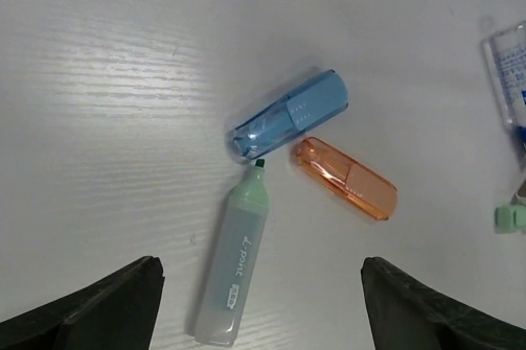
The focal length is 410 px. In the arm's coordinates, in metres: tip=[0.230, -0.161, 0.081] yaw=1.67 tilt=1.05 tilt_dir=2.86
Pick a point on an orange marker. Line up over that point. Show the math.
Orange marker: pixel (342, 175)
Spot straight below the gripper: (188, 257)
Gap right in the image: about 0.094 m
Gap up in the image: about 0.048 m
Image right, in the arm's axes = (cos(yaw), sin(yaw)) = (cos(1.67), sin(1.67)) = (-0.099, 0.995)
Image up, in the arm's axes = (-sin(yaw), cos(yaw)) = (-0.995, -0.099)
Move = gap right * image right + gap up * image up = 0.094 * (-0.099, 0.995) + 0.048 * (-0.995, -0.099) = (-0.057, 0.089) m
Goal = tip + move = (0.230, -0.161) + (-0.057, 0.089) = (0.173, -0.072) m
Length of the move = sqrt((-0.057)^2 + 0.089^2) = 0.106 m
Lined up to begin with (within 0.02 m)? 0.106 >= 0.02, so no
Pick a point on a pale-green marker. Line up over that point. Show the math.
Pale-green marker: pixel (224, 300)
Spot straight below the gripper: (188, 257)
Gap right in the image: about 0.017 m
Gap up in the image: about -0.023 m
Image right, in the arm's axes = (cos(yaw), sin(yaw)) = (cos(1.67), sin(1.67)) = (-0.099, 0.995)
Image up, in the arm's axes = (-sin(yaw), cos(yaw)) = (-0.995, -0.099)
Move = gap right * image right + gap up * image up = 0.017 * (-0.099, 0.995) + (-0.023) * (-0.995, -0.099) = (0.021, 0.019) m
Goal = tip + move = (0.230, -0.161) + (0.021, 0.019) = (0.251, -0.142) m
Length of the move = sqrt(0.021^2 + 0.019^2) = 0.028 m
Lined up to begin with (within 0.02 m)? 0.028 >= 0.02, so no
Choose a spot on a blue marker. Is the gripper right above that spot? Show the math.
Blue marker: pixel (314, 101)
Spot straight below the gripper: (188, 257)
Gap right in the image: about 0.070 m
Gap up in the image: about 0.089 m
Image right, in the arm's axes = (cos(yaw), sin(yaw)) = (cos(1.67), sin(1.67)) = (-0.099, 0.995)
Image up, in the arm's axes = (-sin(yaw), cos(yaw)) = (-0.995, -0.099)
Move = gap right * image right + gap up * image up = 0.070 * (-0.099, 0.995) + 0.089 * (-0.995, -0.099) = (-0.095, 0.061) m
Goal = tip + move = (0.230, -0.161) + (-0.095, 0.061) = (0.135, -0.100) m
Length of the move = sqrt((-0.095)^2 + 0.061^2) = 0.113 m
Lined up (within 0.02 m)? 0.113 >= 0.02, so no
